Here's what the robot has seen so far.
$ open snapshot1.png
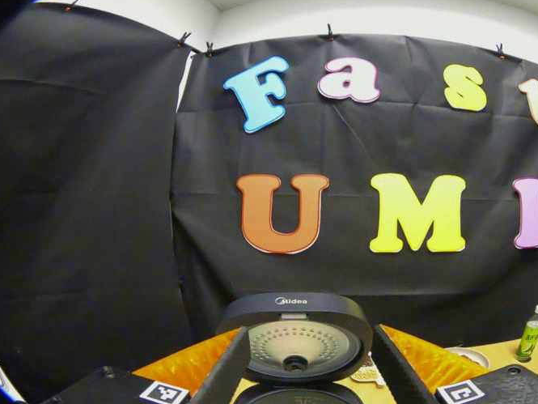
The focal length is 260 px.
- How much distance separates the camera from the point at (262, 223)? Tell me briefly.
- About 89.8 cm from the camera.
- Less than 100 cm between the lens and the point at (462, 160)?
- Yep
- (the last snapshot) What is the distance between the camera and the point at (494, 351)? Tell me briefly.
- 42.0 cm, roughly.
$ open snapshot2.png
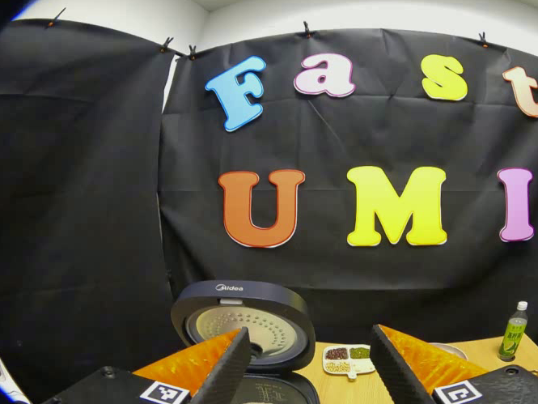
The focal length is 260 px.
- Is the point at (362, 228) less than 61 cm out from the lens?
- Nope
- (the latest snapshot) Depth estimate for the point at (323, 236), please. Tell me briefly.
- 83.7 cm or so.
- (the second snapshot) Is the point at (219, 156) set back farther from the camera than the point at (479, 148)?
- Yep
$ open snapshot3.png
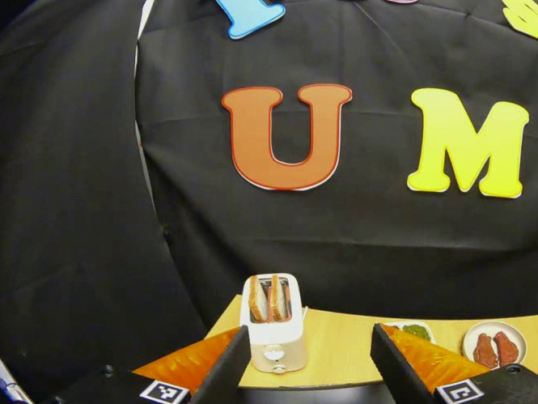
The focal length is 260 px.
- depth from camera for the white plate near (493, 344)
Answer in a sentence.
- The camera is 33.9 cm from the white plate near (493, 344).
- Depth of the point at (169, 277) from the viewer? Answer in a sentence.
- The depth is 80.0 cm.
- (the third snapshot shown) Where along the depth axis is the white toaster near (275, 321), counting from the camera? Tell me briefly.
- Roughly 42.2 cm from the viewpoint.
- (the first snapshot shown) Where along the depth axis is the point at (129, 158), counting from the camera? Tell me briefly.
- 79.7 cm, roughly.
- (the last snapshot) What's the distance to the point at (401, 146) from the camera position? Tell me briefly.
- 53.3 cm.
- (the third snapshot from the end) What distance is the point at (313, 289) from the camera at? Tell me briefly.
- Around 80.4 cm.
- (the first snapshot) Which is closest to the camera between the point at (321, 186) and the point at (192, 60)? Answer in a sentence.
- The point at (321, 186) is nearer.
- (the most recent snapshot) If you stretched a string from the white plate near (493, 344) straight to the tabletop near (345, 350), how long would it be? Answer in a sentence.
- I get 37.8 cm.
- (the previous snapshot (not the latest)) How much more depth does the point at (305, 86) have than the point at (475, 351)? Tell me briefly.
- Estimated 42.6 cm.
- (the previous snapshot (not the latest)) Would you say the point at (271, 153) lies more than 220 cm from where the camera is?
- Nope
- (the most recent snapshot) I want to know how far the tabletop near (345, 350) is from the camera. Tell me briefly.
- Roughly 47.0 cm.
